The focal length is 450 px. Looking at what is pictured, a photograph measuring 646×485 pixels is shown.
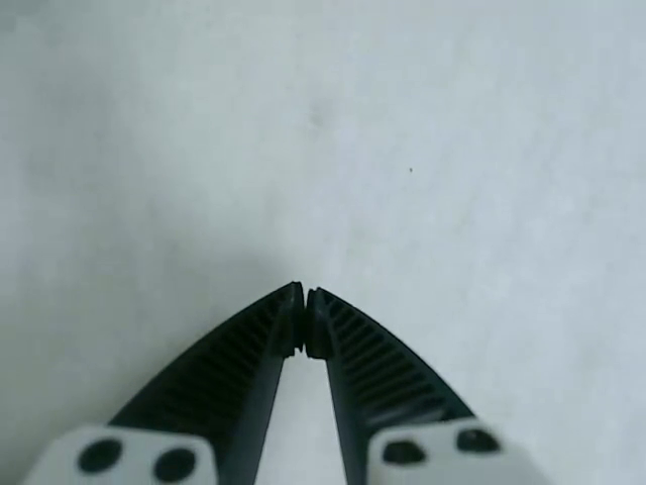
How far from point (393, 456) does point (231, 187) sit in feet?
0.314

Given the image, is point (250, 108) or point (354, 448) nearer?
point (354, 448)

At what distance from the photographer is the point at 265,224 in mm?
143

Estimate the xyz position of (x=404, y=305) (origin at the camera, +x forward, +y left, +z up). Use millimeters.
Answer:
(141, -22, -20)

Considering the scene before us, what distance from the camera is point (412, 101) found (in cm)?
15.4

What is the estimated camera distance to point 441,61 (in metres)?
0.158

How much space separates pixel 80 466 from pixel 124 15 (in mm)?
140

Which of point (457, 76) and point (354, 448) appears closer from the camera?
point (354, 448)

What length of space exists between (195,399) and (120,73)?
111 mm

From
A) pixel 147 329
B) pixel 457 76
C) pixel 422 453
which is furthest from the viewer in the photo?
pixel 457 76

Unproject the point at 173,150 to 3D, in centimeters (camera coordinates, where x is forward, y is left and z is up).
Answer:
(14.5, 5.1, 2.9)

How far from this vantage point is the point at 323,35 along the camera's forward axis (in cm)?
15.6

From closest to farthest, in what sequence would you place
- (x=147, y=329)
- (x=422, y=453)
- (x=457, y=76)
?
(x=422, y=453) → (x=147, y=329) → (x=457, y=76)

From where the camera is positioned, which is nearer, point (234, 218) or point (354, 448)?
point (354, 448)

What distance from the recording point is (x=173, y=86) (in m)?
0.148

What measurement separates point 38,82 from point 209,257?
0.259ft

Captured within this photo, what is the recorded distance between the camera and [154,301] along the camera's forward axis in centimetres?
13.6

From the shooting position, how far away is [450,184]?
0.492 ft

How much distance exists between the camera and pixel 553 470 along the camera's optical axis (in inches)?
5.38

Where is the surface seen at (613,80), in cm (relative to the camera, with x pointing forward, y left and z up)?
(16.2, -9.9, 5.8)

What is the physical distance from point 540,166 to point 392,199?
5.2 cm

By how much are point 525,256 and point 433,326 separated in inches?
1.51

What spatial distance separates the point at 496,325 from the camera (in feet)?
0.468
